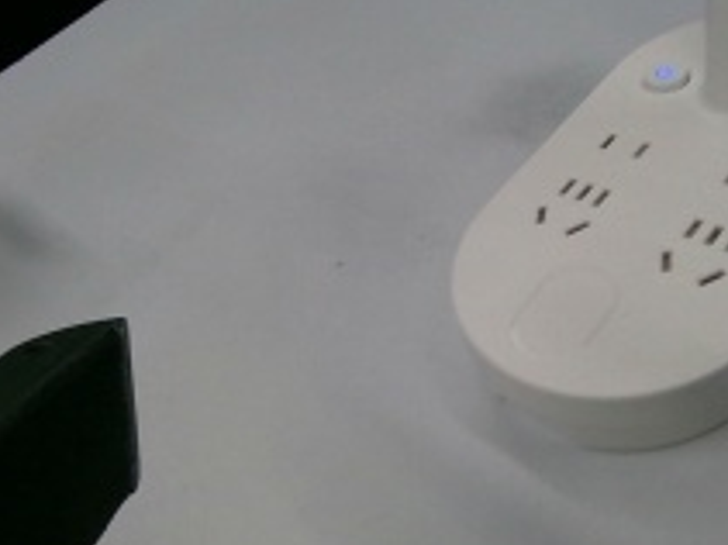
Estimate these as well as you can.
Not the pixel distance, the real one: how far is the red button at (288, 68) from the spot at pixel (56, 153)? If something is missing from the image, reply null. null
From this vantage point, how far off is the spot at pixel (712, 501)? The depth is 18.8 cm.
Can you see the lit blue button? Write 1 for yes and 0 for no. 1
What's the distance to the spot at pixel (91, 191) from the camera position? Depth: 40.5 cm.
